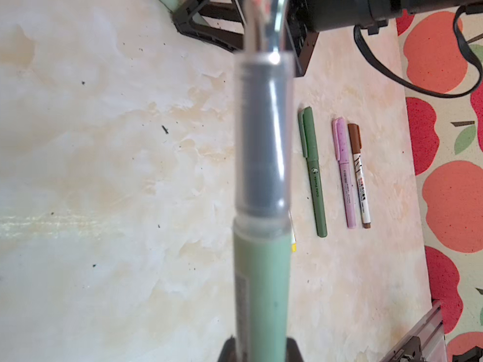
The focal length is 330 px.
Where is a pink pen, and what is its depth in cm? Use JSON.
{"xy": [341, 138], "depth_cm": 43.2}
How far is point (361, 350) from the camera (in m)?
0.409
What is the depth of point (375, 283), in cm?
47.1
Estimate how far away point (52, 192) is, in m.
0.168
